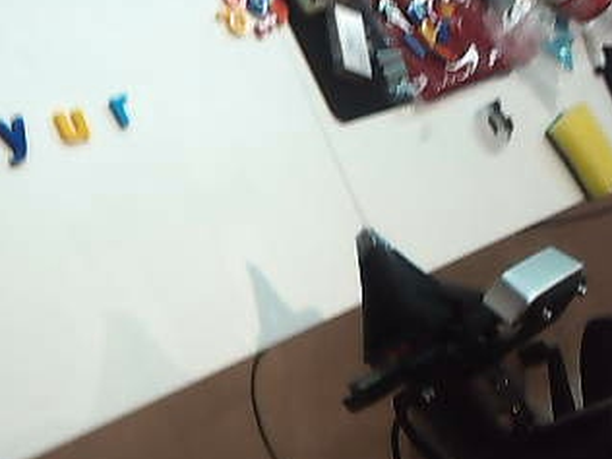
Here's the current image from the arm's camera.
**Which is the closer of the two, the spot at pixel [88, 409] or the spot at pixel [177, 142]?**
the spot at pixel [88, 409]

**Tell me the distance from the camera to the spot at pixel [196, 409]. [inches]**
60.7 in

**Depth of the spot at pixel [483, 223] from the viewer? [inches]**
36.8 in

